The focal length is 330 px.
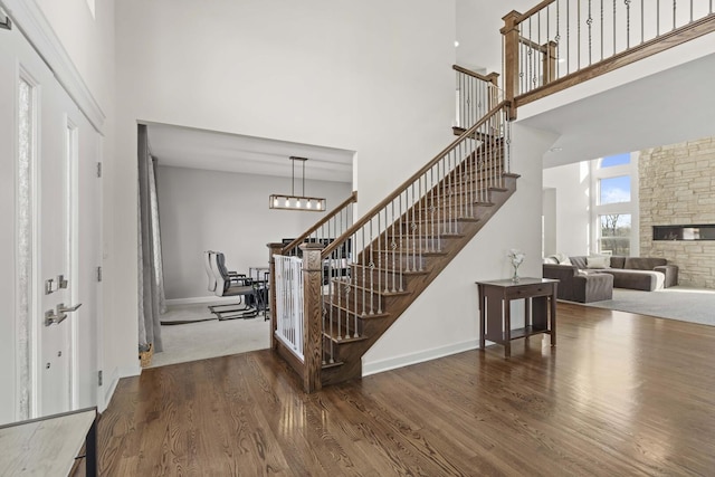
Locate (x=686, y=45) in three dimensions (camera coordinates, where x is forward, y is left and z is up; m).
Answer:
(2.79, -2.76, 1.62)

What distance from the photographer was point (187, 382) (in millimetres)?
2959

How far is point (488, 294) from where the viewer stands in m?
3.72

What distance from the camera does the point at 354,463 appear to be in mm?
1862

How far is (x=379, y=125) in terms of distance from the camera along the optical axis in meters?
4.39

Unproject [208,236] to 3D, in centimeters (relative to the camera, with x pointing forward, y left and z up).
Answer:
(721, 323, 5)

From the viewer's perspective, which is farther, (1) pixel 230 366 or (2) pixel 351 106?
(2) pixel 351 106

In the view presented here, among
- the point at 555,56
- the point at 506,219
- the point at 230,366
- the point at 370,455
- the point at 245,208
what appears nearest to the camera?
the point at 370,455

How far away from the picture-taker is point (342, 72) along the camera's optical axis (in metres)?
4.14

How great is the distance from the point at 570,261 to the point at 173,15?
955 centimetres

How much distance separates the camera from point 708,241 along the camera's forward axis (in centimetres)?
859

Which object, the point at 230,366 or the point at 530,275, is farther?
the point at 530,275

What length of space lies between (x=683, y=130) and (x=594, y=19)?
3.20 m

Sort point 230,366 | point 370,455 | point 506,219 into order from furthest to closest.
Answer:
point 506,219 > point 230,366 > point 370,455

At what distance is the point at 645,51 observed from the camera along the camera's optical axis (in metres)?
3.04

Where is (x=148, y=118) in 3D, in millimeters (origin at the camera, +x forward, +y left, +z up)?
(3178, 1998, 1140)

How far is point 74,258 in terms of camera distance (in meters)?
2.05

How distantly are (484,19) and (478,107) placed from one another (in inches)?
63.8

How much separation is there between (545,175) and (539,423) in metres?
10.4

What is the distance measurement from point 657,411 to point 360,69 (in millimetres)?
4421

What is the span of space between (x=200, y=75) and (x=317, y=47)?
1.43 m

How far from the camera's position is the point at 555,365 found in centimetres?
328

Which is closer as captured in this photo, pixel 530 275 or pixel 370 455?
pixel 370 455
